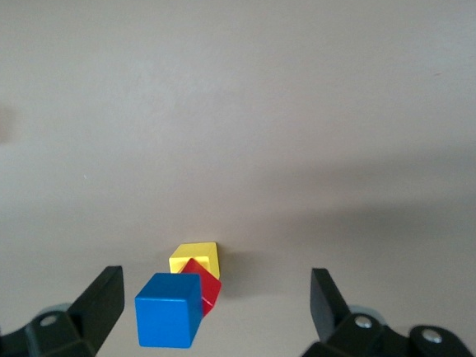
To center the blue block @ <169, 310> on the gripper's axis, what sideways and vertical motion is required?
0.055 m to the left, 0.092 m down
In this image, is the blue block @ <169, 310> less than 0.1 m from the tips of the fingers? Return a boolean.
false
